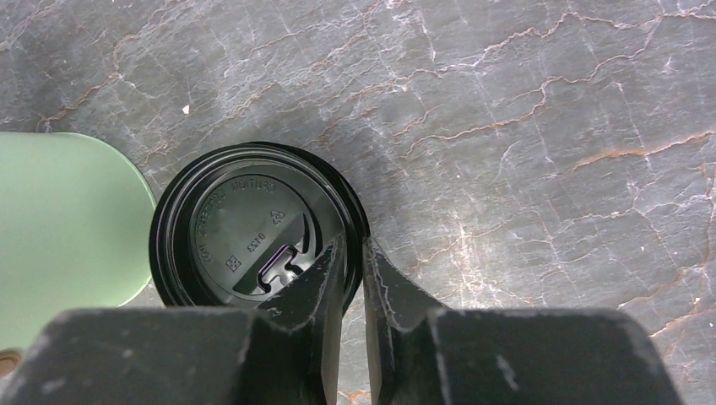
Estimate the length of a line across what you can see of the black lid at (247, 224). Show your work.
Physical size ≈ 9.7 cm
Endpoints: (153, 222), (367, 228)
Size in the image = √((367 - 153)² + (228 - 222)²) = 214 px
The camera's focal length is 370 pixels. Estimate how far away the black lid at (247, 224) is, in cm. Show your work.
Distance from the camera = focal length · physical size / size in the image = 370 · 9.7 / 214 = 16.8 cm
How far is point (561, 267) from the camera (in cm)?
18.2
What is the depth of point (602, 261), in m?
0.179
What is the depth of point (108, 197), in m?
0.175
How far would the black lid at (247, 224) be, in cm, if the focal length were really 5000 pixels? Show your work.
Distance from the camera = focal length · physical size / size in the image = 5000 · 9.7 / 214 = 226.6 cm
